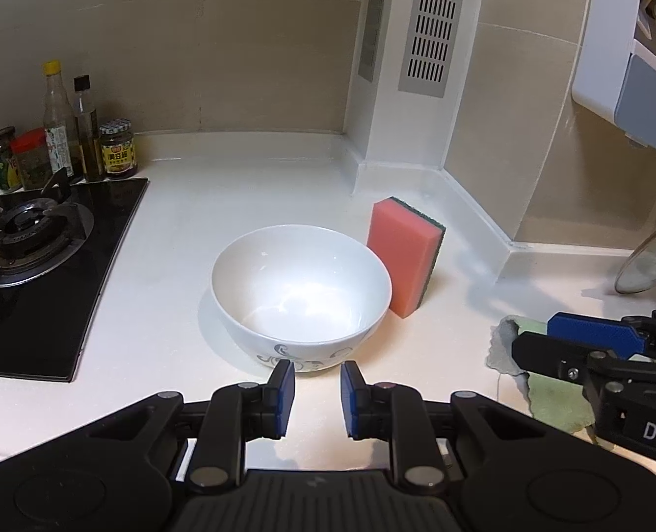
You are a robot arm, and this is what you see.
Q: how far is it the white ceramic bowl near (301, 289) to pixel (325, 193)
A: I'd say 25.4 cm.
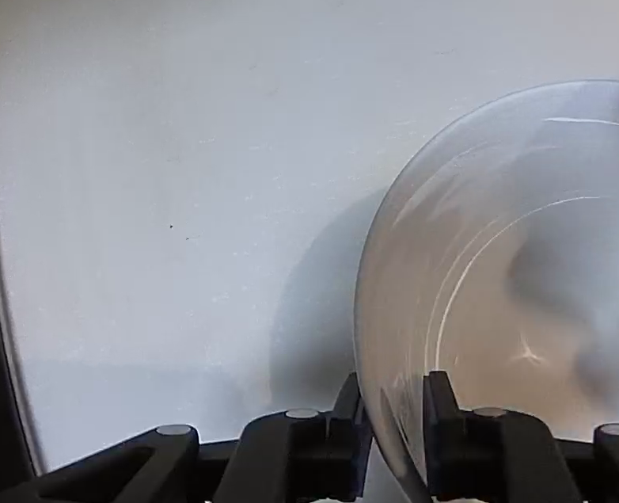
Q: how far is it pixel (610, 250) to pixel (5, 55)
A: I'd say 35.4 cm.
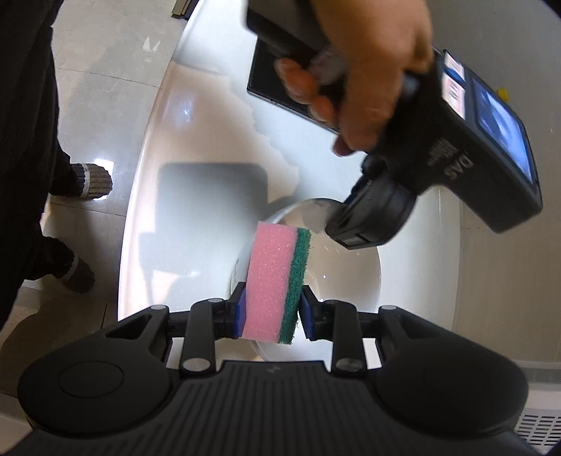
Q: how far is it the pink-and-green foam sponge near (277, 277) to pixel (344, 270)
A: I'd say 12.2 cm.
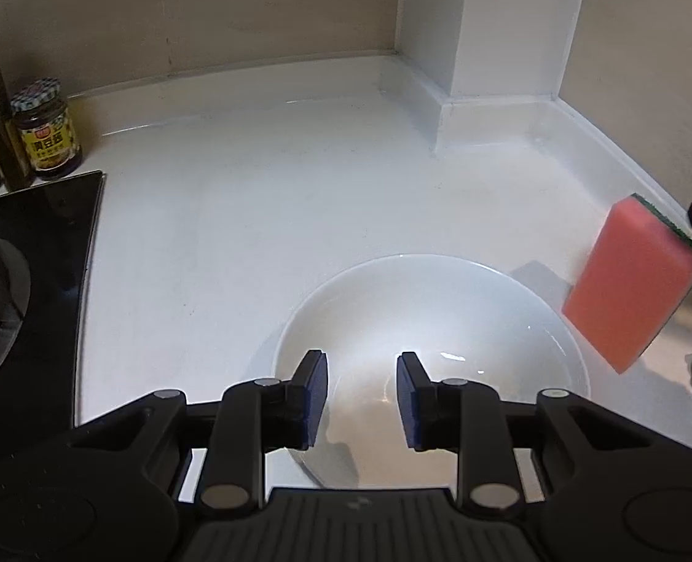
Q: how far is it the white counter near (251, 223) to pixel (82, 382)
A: I'd say 18.6 cm.
